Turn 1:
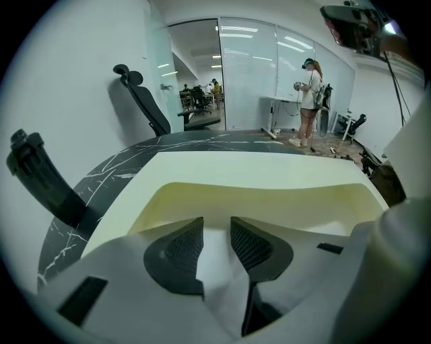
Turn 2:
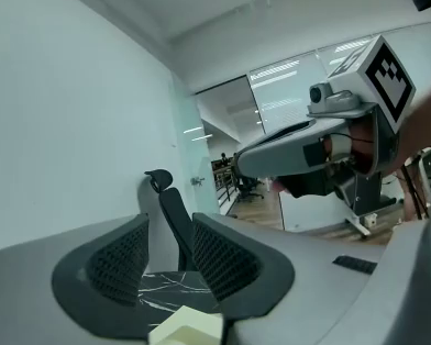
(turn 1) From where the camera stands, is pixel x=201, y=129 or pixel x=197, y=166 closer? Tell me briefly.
Pixel x=197, y=166 is nearer the lens.
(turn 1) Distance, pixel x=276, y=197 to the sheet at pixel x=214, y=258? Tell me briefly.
Close to 9 centimeters.
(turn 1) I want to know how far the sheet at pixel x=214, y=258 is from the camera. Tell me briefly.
I'd say 9 centimeters.
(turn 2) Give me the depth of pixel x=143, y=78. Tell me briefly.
About 131 centimeters.
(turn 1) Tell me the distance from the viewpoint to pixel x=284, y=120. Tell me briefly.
Estimated at 175 centimeters.
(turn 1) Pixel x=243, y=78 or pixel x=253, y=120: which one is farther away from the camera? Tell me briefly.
Pixel x=253, y=120 is further.
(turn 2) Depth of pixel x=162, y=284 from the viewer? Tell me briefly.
Estimated at 61 centimeters.
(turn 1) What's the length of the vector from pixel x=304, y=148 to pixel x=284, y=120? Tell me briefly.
Estimated: 71 centimeters.
